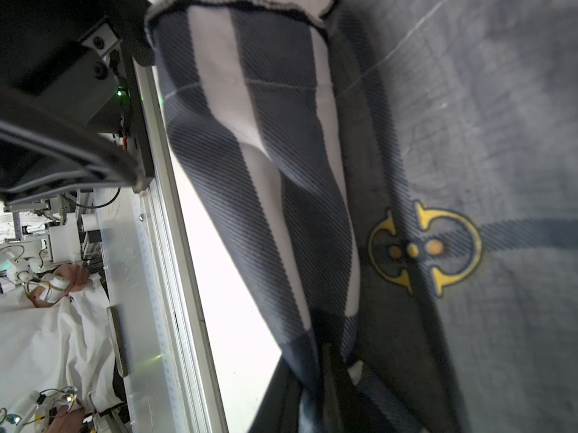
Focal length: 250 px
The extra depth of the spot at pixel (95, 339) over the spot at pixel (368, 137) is 72.3 centimeters.
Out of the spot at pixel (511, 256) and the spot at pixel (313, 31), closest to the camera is the spot at pixel (511, 256).
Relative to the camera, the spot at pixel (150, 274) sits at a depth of 35.8 centimeters.
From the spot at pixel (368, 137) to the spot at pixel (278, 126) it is 3.5 centimeters.
